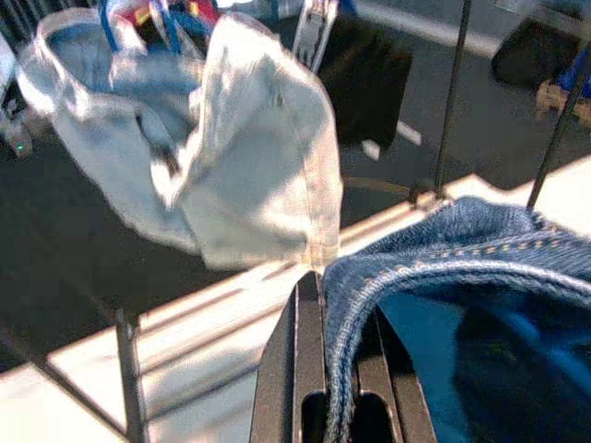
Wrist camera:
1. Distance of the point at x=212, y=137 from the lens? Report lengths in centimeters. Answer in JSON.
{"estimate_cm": 33.9}
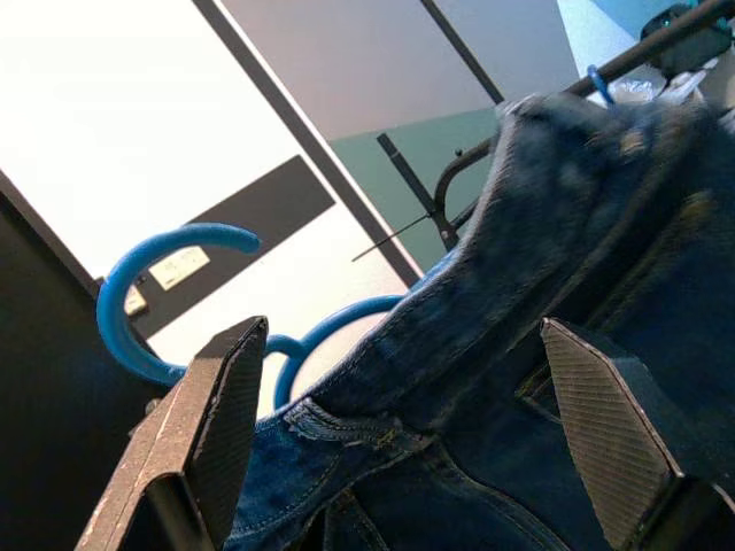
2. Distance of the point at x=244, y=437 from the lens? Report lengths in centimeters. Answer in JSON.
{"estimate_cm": 8.9}
